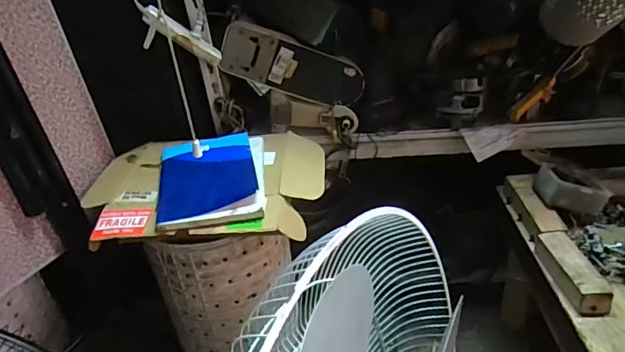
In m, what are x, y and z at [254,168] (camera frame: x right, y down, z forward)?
(-0.091, -0.012, 0.712)

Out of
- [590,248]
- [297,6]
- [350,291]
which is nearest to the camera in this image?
[350,291]

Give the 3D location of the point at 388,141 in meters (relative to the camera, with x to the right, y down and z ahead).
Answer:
(0.146, -0.066, 0.880)

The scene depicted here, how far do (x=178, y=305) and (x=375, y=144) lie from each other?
1.518ft

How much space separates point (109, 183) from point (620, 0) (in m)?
0.774

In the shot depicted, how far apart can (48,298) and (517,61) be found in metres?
1.063

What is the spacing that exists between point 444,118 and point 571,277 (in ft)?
1.130

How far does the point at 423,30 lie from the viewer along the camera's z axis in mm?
925

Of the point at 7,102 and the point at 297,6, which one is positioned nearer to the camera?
the point at 7,102

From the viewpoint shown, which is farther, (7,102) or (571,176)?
(571,176)

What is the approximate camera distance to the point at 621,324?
568mm

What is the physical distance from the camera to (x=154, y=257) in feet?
2.456

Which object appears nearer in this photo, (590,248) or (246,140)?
(590,248)

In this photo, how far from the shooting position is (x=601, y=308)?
22.81 inches

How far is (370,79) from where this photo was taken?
86.5 cm

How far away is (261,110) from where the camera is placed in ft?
3.038

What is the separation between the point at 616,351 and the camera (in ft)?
1.765

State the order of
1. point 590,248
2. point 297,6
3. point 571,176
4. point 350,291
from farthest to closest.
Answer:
point 297,6 → point 571,176 → point 590,248 → point 350,291

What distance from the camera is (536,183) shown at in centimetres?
75.8

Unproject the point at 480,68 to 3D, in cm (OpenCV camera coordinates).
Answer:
(32.5, -20.8, 88.2)

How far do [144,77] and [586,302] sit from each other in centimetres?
79.4

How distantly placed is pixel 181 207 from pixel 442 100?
522 millimetres

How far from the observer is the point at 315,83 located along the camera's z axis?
2.770 feet
